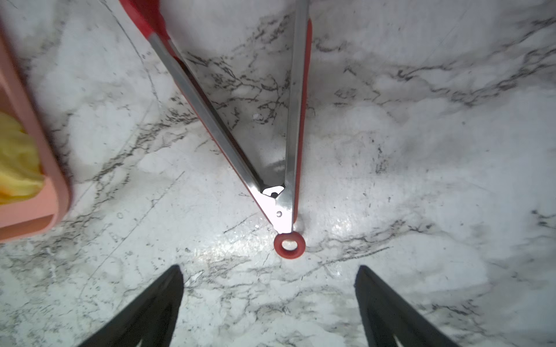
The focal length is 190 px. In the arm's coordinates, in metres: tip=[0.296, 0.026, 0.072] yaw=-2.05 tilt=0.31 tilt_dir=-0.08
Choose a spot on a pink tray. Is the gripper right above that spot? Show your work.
Pink tray: pixel (49, 206)
Where the gripper would land: (275, 230)
Offset right in the image ≈ -0.203 m
Offset up in the image ≈ 0.004 m
Image right, in the arm's axes = (cos(yaw), sin(yaw)) = (cos(-2.05), sin(-2.05)) = (-0.461, -0.887)
Image up, in the arm's axes = (-sin(yaw), cos(yaw)) = (0.887, -0.461)
Move = offset right · image right + offset up · image up = -0.203 · (-0.461, -0.887) + 0.004 · (0.887, -0.461) = (0.097, 0.178) m
Goal = tip + move = (0.296, 0.026) + (0.097, 0.178) = (0.393, 0.204) m
Distance to move = √(0.097² + 0.178²) = 0.203 m
Lined up (within 0.02 m)? 0.203 ≥ 0.02, so no
